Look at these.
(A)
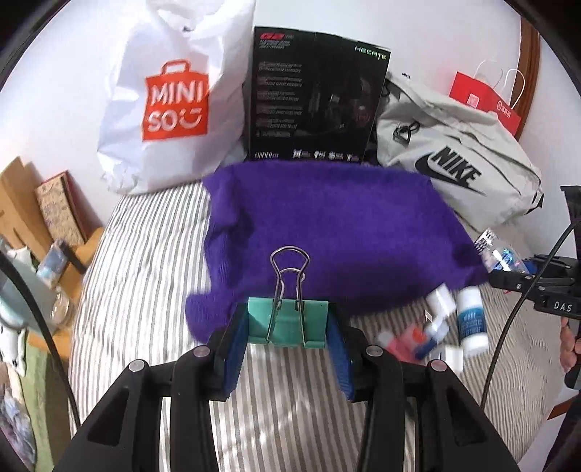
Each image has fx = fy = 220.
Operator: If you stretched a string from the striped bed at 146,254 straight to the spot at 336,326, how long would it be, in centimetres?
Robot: 23.8
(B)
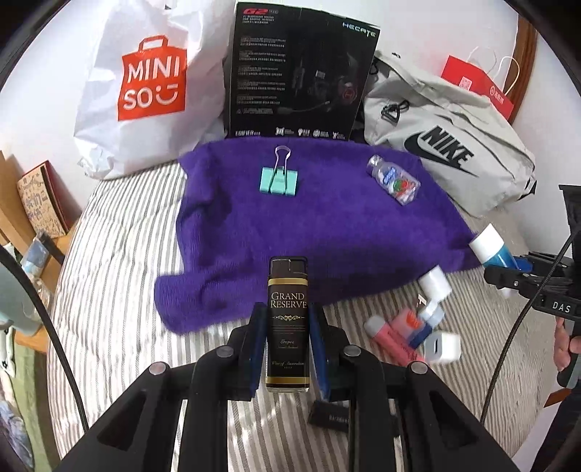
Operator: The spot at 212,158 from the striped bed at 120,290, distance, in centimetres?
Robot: 18.1
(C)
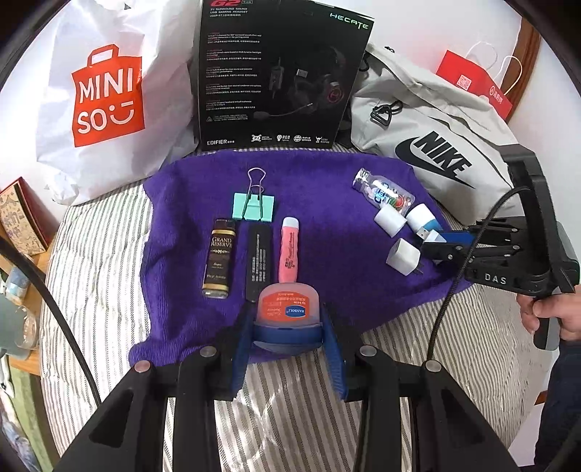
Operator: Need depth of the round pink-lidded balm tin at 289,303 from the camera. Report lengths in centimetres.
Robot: 11.1
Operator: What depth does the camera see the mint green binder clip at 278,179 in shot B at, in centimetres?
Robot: 24.8
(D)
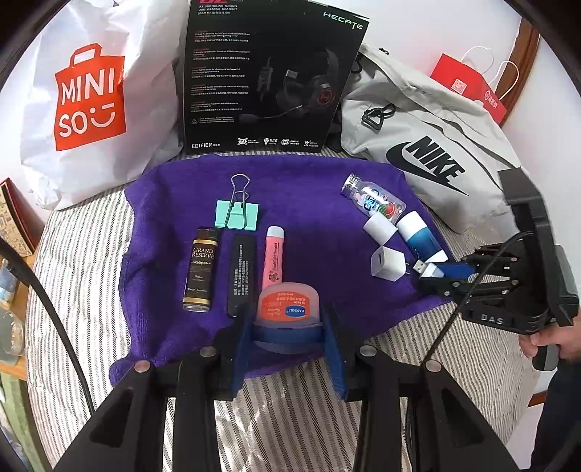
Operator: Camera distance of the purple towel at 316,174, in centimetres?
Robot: 27.0
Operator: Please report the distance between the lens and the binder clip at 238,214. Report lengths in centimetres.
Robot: 21.2
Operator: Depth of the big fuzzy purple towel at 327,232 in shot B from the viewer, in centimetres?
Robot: 22.9
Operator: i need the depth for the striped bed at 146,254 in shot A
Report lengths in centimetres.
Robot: 23.0
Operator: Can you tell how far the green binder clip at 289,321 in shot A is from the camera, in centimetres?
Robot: 10.8
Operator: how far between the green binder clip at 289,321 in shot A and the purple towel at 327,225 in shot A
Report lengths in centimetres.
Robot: 18.3
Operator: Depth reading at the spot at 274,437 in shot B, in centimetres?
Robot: 12.1
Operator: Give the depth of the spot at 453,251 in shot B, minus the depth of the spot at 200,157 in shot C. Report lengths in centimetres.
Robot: -3.2
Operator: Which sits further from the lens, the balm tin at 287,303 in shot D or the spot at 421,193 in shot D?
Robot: spot at 421,193 in shot D
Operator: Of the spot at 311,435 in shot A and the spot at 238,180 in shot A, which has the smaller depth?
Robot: spot at 311,435 in shot A
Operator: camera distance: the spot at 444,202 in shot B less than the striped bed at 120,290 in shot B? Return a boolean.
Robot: false
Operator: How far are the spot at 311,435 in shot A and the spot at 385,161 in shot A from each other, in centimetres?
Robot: 43.6
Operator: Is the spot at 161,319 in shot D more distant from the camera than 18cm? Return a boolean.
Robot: false
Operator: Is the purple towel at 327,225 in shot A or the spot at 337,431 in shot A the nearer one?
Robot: spot at 337,431 in shot A
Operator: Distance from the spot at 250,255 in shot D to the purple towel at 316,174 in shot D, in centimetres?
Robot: 14.5
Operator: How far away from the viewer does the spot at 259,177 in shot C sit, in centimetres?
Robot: 25.5
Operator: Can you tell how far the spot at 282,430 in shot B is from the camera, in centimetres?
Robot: 12.5
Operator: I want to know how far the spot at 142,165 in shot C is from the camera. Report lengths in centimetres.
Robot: 21.2
